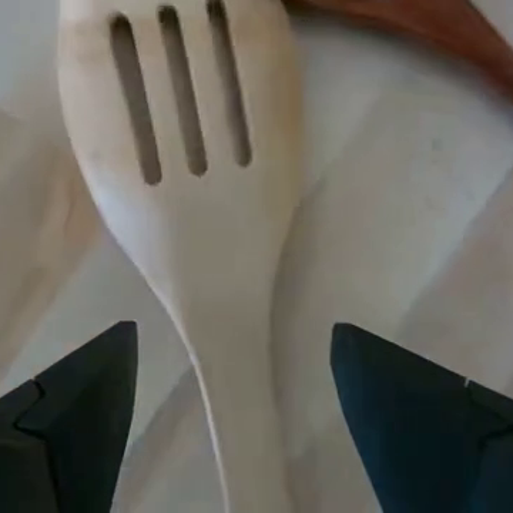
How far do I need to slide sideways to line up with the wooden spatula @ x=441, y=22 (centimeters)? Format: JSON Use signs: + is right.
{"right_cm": 6}
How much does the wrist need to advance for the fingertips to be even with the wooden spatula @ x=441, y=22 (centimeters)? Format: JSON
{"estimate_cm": 4}
